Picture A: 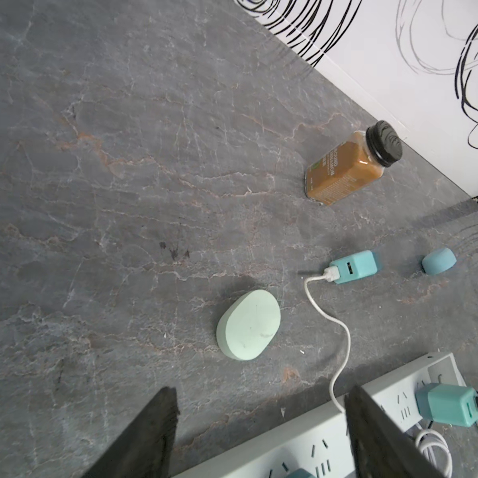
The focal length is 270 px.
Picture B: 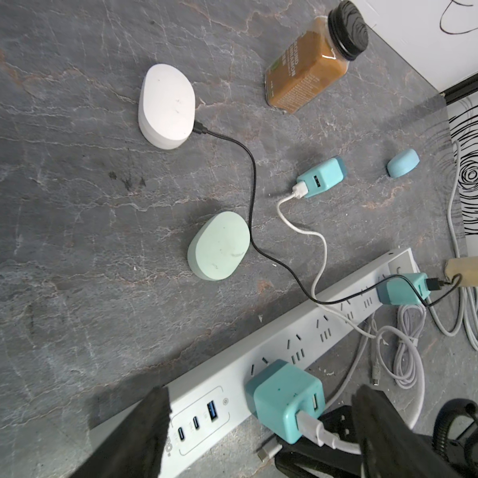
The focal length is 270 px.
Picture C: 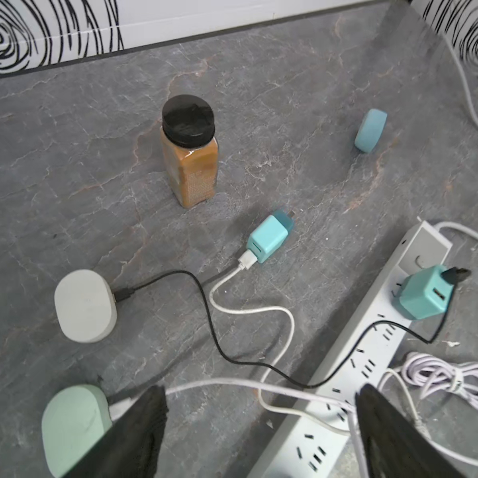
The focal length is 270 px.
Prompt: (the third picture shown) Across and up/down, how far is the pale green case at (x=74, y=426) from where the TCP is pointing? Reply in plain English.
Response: 13.8cm to the left and 11.7cm down, roughly.

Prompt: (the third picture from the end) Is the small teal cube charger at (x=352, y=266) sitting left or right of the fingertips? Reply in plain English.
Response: Right, I think.

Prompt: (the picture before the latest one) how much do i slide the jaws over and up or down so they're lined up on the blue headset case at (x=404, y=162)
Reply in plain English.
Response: 23.3cm to the right and 0.0cm up to line up with the blue headset case at (x=404, y=162).

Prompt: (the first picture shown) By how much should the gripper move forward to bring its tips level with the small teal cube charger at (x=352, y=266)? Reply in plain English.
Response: 19.0cm more.

